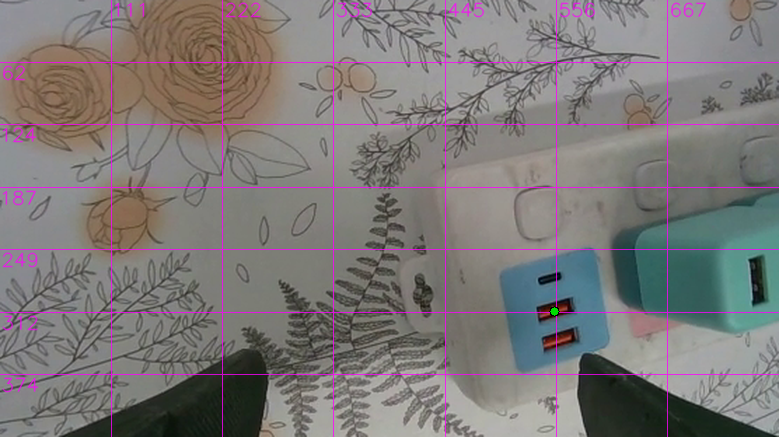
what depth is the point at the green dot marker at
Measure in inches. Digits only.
6.9
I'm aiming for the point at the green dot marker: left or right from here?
right
